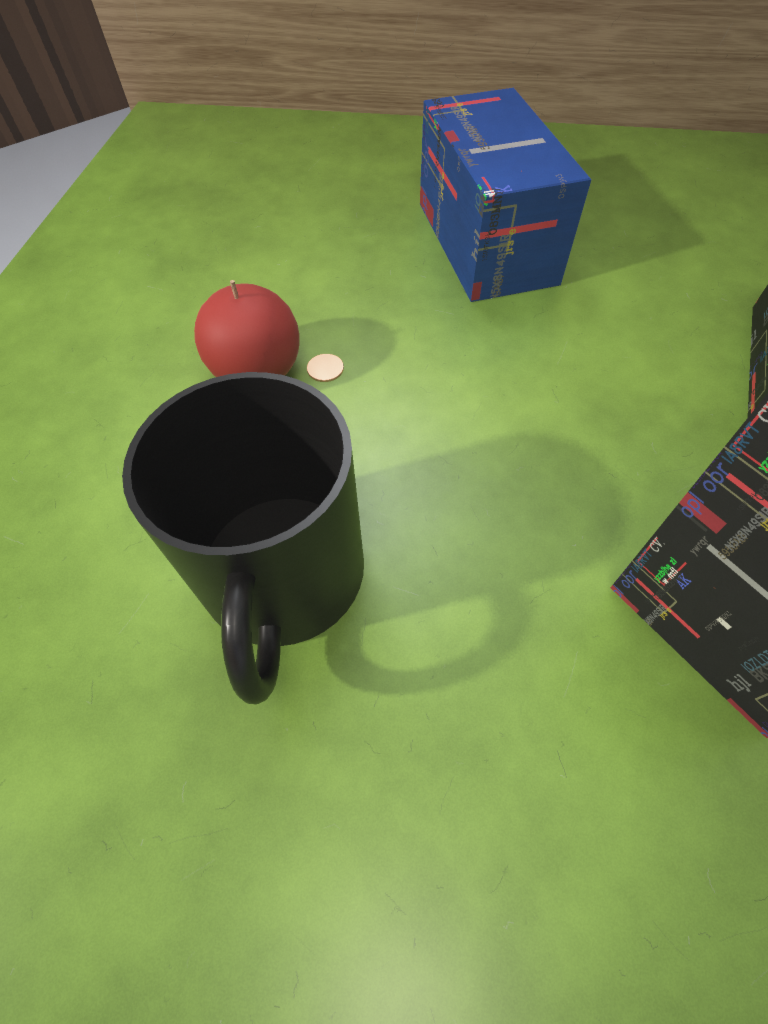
Operator: For this image, determine the depth of the coin at <325, 368>. Roughly is fine.
Robot: I'd say 35 cm.
Operator: Report the depth value at the box at <499, 192>. Roughly is fine.
Robot: About 33 cm from the camera.
Operator: Is the mug at <246, 492> at a shallower depth than point <431, 786>?
Robot: Nope.
Operator: Find the depth of point <262, 761>. Roughly is fine.
Robot: Its depth is about 24 cm.
